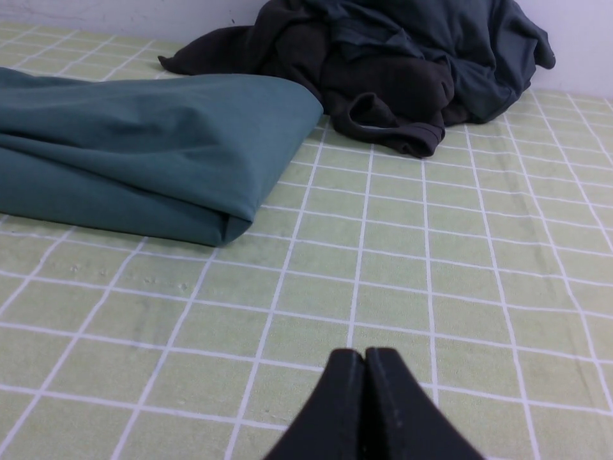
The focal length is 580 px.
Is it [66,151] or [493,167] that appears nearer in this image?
[66,151]

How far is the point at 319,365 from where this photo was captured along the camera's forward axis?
304mm

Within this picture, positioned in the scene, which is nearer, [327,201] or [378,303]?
[378,303]

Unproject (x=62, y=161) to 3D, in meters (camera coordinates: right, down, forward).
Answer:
(-0.162, -0.045, 0.403)

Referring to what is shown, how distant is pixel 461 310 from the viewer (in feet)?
1.139

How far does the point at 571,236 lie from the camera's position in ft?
1.399

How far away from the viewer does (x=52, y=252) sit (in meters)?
0.369

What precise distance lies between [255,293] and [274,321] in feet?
0.085

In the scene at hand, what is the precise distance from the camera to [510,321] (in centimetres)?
34.2

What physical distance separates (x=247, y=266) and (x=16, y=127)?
0.646 ft

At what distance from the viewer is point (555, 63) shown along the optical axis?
681 mm

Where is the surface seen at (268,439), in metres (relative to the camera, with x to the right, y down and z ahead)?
(-0.017, 0.096, 0.265)

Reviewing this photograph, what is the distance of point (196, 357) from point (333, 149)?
0.267 metres

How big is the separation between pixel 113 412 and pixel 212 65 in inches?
18.47

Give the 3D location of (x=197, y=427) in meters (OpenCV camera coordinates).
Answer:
(-0.050, 0.091, 0.269)

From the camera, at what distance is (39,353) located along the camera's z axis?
30.1 cm

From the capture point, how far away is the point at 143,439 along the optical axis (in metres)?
0.263

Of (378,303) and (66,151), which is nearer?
(378,303)

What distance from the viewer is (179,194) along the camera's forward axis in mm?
379

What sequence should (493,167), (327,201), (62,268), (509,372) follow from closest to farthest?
(509,372) < (62,268) < (327,201) < (493,167)

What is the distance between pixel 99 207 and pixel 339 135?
0.241 metres

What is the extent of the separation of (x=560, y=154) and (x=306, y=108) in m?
0.248

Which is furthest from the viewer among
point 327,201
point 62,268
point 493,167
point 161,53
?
point 161,53
